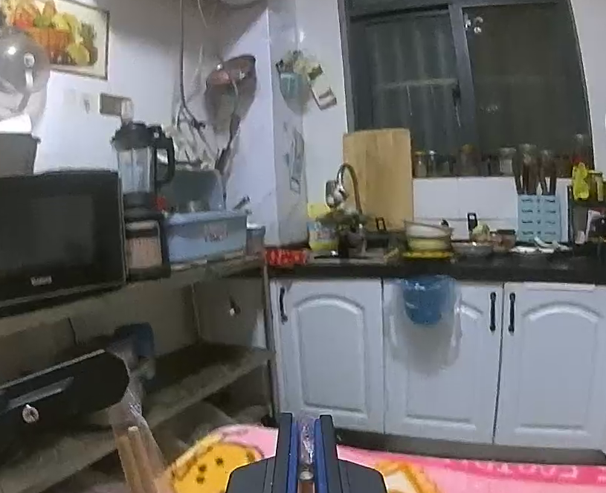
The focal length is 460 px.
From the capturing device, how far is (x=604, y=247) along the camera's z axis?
1.440 metres

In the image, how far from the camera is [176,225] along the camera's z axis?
1.336 meters

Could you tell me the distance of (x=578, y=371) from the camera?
1252mm

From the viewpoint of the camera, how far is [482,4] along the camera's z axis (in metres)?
1.916

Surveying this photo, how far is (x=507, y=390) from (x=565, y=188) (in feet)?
3.020

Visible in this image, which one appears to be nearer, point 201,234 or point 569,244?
point 201,234

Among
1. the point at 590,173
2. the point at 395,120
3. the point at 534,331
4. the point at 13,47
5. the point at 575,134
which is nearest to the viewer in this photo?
the point at 13,47

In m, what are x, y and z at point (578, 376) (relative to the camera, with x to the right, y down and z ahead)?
(0.906, 0.394, 1.255)

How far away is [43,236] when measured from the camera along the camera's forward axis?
2.730 ft

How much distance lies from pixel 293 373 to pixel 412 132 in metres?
1.261

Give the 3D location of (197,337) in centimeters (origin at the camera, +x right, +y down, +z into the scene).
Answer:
(-44.4, 37.6, 185.4)

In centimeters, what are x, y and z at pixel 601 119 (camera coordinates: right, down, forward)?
(127.4, -60.2, 161.8)

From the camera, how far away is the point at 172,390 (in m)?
1.300

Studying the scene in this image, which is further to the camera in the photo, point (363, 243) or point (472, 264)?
point (363, 243)

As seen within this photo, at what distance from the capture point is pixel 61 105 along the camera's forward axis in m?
1.291

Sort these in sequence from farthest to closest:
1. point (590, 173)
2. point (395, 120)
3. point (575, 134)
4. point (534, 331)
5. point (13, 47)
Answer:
point (395, 120) > point (575, 134) > point (590, 173) > point (534, 331) > point (13, 47)

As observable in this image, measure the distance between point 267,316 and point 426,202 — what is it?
0.871 metres

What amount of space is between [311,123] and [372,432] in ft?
4.721

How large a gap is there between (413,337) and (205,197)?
34.60 inches

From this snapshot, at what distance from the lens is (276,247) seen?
6.053 feet

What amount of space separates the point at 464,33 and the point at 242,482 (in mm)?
2326

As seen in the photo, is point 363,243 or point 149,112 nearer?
point 149,112

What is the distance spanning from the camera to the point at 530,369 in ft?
4.370
